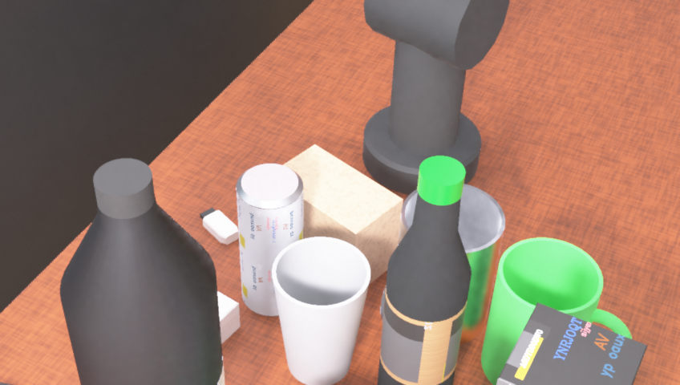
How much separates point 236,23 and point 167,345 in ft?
3.58

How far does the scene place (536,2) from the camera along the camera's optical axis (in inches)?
49.38

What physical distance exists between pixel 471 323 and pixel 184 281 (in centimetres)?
34.9

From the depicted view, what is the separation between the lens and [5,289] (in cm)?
124.1

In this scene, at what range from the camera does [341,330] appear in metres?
0.75

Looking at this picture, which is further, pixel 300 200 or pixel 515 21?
pixel 515 21

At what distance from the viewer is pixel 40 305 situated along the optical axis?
2.806 ft

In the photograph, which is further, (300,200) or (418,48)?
(418,48)

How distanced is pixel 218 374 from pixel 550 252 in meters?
0.31

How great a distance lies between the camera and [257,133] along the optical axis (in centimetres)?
104.0

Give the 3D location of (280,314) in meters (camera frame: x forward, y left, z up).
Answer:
(0.760, 0.046, -0.093)

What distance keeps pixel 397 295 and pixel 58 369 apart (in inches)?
11.67

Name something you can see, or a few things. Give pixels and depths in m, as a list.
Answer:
- cup (320,327): 0.738 m
- bottle (427,285): 0.684 m

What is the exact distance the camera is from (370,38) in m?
1.18

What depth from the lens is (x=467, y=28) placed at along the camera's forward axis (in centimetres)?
85.0

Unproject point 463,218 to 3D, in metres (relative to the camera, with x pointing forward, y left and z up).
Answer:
(0.841, -0.104, -0.022)

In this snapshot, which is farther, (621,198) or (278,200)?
(621,198)

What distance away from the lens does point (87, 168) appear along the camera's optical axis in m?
1.32
